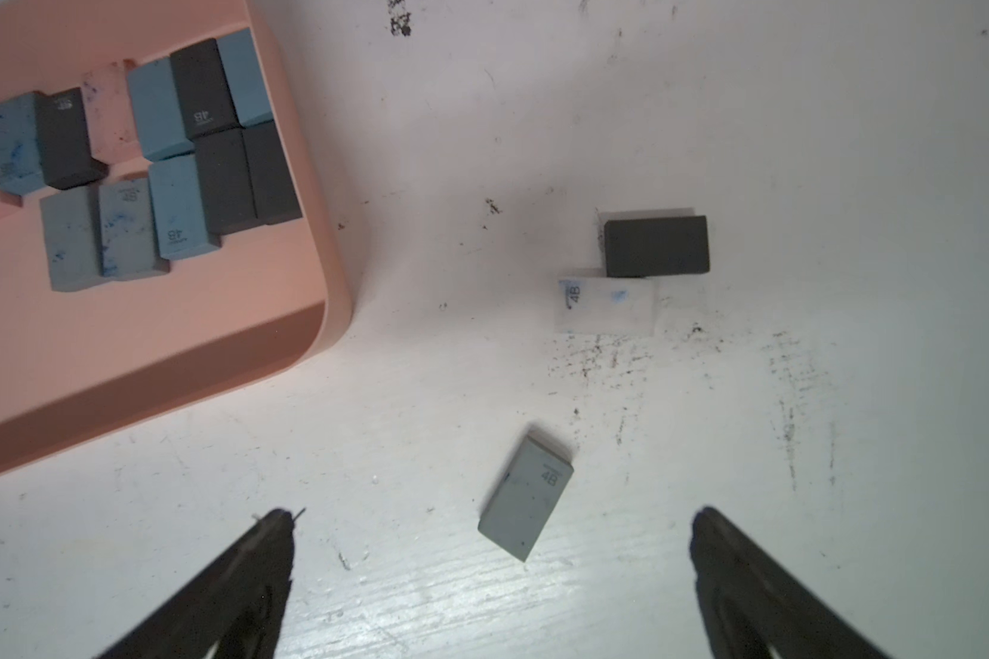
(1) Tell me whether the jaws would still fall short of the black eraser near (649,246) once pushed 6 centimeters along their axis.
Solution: Yes
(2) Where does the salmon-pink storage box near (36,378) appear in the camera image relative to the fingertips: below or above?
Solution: The salmon-pink storage box near (36,378) appears above the fingertips in the camera image.
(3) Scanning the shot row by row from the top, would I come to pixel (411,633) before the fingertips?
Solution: No.
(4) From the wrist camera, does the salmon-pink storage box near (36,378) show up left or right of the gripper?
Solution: From what I can see, left.
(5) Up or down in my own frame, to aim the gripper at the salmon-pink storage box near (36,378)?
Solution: To aim directly at the salmon-pink storage box near (36,378), the end effector must shift, in its own frame, down.
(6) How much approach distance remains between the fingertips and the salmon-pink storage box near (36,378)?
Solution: About 4.0 inches, forward only.
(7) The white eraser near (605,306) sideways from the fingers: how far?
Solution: 2.0 inches to the right to line up with the white eraser near (605,306).
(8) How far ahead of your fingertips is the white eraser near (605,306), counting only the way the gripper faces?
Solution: Roughly 4.0 inches.
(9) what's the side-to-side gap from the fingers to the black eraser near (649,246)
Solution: Roughly 2.8 inches to the right.
